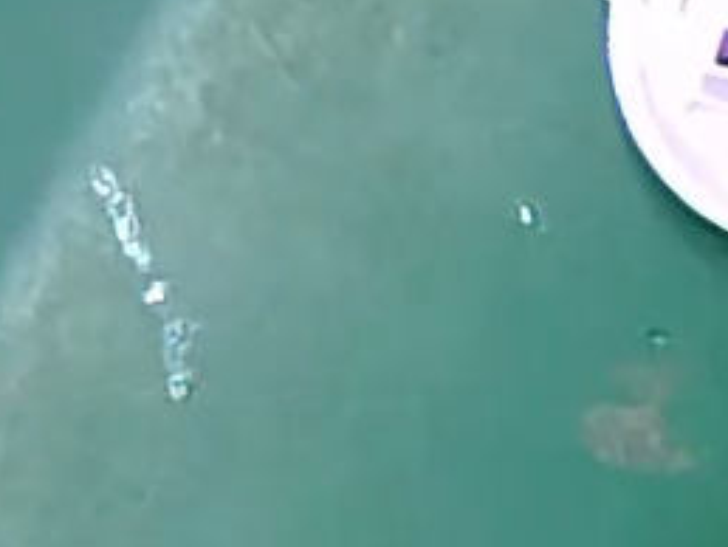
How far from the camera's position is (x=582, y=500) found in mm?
210

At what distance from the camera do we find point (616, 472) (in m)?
0.21

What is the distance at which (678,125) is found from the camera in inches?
8.41

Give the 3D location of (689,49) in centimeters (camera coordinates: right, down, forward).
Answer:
(4.3, -3.0, 21.9)

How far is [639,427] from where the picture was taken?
21.2 cm

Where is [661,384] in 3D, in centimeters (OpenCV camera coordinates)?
(3.9, 1.4, 21.3)

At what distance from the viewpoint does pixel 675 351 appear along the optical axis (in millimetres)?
214

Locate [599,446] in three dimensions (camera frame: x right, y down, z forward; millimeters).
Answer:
(30, 22, 212)

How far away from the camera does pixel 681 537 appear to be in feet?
0.68

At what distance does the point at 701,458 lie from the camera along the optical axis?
8.29 inches

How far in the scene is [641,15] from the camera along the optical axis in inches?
8.62

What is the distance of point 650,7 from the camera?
0.22 metres
